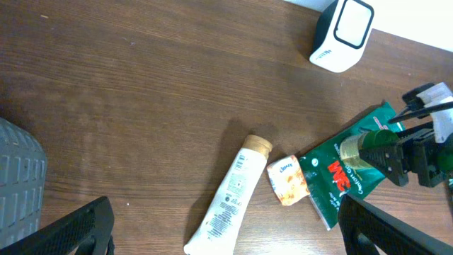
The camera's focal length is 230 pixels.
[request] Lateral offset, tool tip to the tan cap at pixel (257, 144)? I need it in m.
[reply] Right 0.049 meters.
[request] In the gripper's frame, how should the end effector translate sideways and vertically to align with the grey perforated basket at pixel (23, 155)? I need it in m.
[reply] Left 0.198 meters / down 0.049 meters.
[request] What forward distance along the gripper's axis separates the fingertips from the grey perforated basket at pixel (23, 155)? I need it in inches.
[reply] 4.6 inches.
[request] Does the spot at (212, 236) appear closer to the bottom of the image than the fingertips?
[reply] Yes.
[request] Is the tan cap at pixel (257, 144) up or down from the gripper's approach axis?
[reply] Down.
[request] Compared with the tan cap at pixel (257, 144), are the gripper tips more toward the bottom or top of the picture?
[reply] Bottom.
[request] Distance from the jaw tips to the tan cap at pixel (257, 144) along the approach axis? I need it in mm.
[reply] 251 millimeters.
